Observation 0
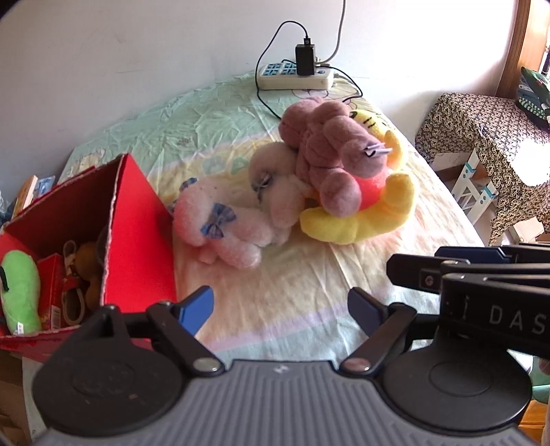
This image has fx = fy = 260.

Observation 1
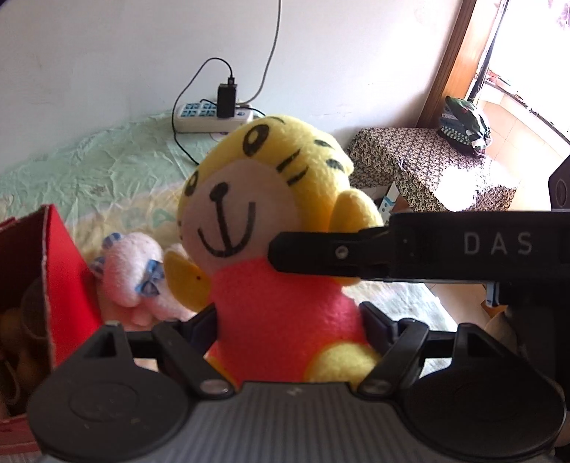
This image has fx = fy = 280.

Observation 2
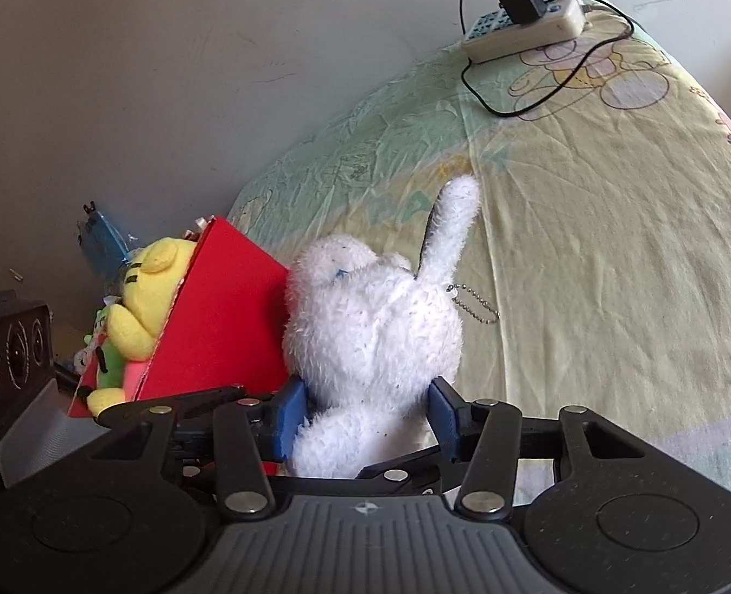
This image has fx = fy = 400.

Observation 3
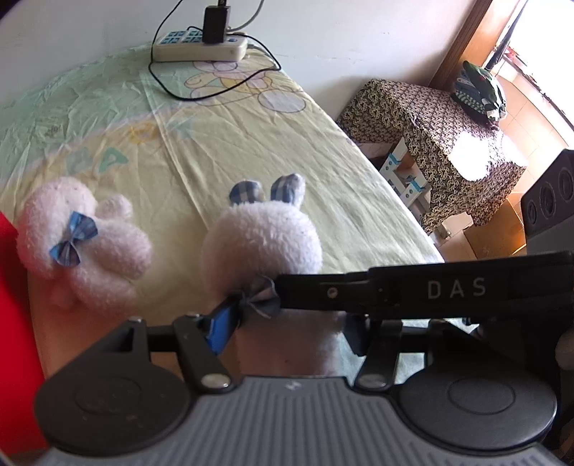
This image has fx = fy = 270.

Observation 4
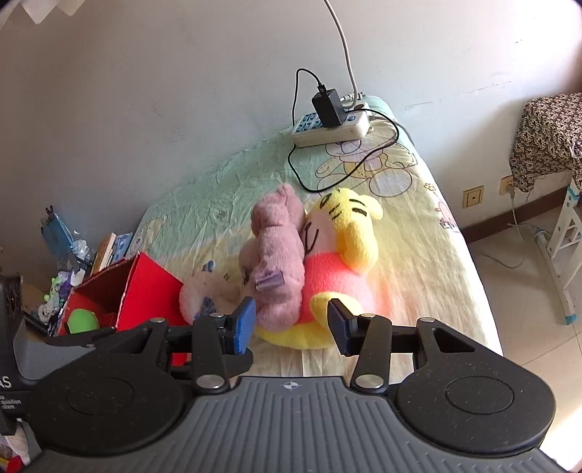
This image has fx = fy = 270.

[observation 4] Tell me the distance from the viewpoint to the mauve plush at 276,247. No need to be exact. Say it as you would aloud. Twenty-two centimetres.
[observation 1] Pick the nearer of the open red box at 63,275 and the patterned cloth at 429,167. The open red box.
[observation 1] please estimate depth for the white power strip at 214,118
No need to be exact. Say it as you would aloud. Fifty-two centimetres.
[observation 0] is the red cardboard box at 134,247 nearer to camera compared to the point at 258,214 Yes.
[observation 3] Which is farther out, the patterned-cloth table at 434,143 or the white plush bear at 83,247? The patterned-cloth table.
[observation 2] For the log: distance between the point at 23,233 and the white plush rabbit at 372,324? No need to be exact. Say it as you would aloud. One hundred sixty-five centimetres.
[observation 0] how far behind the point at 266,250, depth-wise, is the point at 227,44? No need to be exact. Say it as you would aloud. Twenty centimetres.
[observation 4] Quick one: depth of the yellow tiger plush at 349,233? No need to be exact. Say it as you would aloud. Twenty-four centimetres.
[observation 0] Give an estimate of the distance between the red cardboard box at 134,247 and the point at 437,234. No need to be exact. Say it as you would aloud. Thirty-four centimetres.
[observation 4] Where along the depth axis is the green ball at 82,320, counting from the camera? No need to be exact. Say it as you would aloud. Thirty-eight centimetres.
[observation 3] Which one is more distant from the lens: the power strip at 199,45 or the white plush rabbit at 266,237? The power strip.
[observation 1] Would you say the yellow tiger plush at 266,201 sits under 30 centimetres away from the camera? Yes.
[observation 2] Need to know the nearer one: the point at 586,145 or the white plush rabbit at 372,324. The white plush rabbit at 372,324.
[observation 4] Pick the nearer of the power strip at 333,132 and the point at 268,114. The power strip at 333,132.
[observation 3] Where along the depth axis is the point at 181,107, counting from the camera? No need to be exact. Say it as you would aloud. Twenty-nine centimetres.
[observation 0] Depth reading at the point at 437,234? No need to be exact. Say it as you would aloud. Twenty-eight centimetres.
